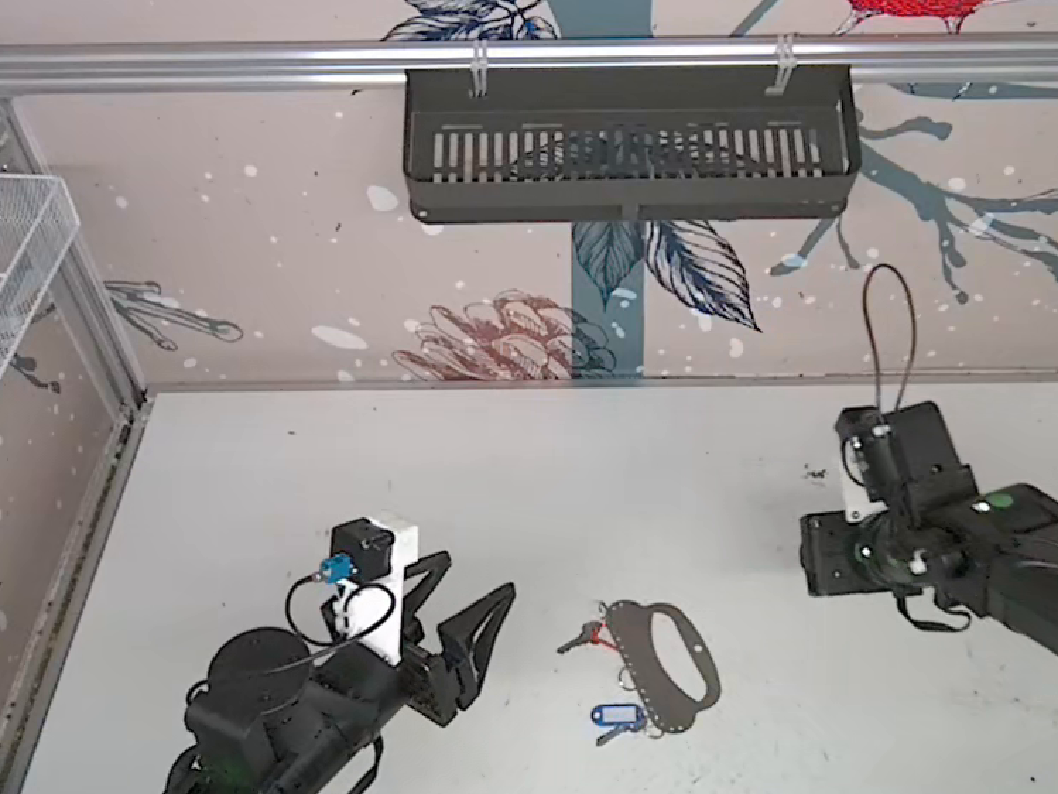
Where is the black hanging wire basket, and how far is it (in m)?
(560, 144), 1.107 m
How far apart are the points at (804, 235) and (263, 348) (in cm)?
65.9
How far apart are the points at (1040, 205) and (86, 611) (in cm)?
109.9
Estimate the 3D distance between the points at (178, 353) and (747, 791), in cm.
84.9
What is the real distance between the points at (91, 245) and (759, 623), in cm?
84.4
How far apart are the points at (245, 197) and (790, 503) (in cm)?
68.2
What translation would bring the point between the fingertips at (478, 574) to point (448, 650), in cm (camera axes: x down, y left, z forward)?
4.2, 1.3, -7.2
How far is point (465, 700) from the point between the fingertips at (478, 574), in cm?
9.6
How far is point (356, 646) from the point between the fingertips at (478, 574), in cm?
11.1
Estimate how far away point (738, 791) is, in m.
0.914
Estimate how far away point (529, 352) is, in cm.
127.3
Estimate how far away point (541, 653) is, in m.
1.014
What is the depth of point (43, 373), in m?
1.134
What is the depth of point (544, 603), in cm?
103.5
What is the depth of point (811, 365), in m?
1.270
